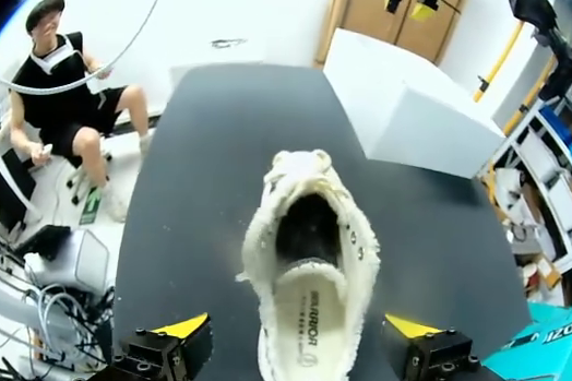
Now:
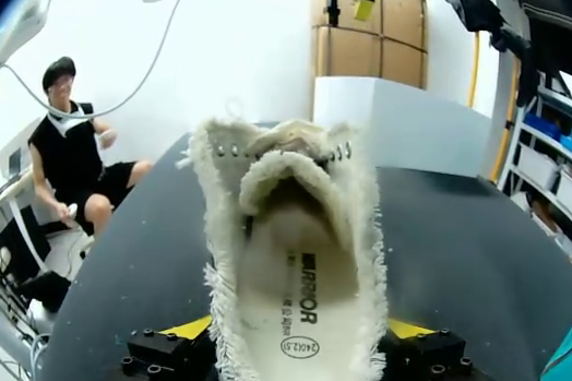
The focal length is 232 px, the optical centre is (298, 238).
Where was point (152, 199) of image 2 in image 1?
[167, 192]
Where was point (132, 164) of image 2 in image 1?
[121, 90]
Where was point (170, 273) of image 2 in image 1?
[211, 292]
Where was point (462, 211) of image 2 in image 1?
[445, 228]
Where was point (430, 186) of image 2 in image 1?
[428, 188]
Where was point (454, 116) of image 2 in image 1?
[472, 130]
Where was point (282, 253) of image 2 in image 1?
[301, 295]
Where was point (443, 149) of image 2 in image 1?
[450, 153]
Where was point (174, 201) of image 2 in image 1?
[191, 199]
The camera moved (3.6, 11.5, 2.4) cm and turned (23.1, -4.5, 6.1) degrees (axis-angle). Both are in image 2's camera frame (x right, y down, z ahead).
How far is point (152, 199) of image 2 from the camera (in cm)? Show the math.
Match in image 1: (167, 192)
Lens distortion: too large to triangulate
Depth by eye: about 24.6 cm
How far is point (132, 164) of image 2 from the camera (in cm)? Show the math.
Match in image 1: (121, 90)
Lens distortion: too large to triangulate
Depth by eye: about 97.2 cm
